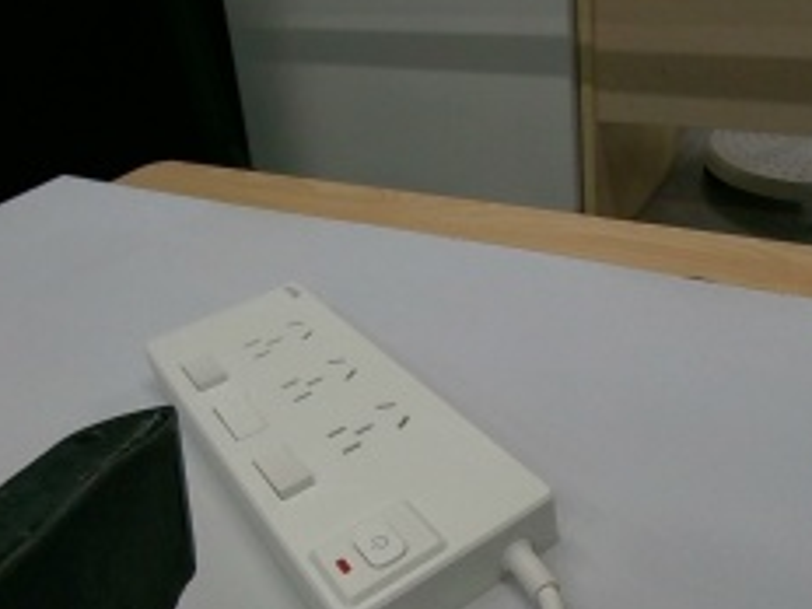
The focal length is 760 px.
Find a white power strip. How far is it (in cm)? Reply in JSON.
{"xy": [393, 502], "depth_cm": 26.6}
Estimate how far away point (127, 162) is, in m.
1.56
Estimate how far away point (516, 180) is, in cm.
167.9
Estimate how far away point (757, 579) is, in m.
0.26
